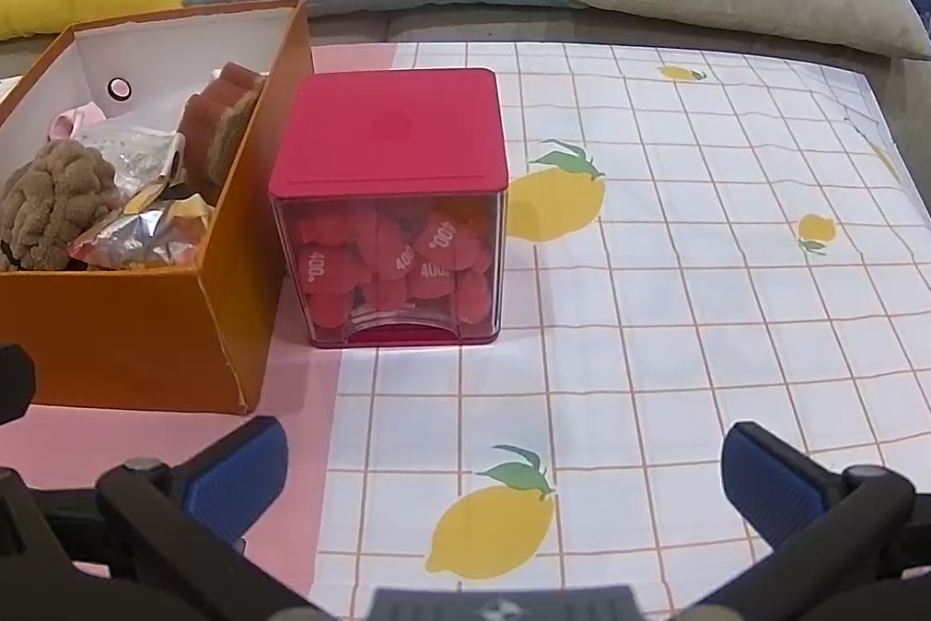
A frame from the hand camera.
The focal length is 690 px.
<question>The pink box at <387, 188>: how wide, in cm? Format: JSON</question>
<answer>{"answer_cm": 11.5}</answer>
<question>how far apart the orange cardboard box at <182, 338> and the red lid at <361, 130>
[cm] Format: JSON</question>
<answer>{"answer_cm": 14.2}</answer>
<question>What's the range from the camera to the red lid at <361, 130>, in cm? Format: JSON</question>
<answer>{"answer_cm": 35.4}</answer>
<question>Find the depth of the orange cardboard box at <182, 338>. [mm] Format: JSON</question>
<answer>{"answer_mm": 311}</answer>
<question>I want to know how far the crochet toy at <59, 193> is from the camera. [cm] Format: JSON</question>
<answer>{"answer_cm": 34.6}</answer>
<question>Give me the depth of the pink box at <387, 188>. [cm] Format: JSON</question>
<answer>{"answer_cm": 32.3}</answer>
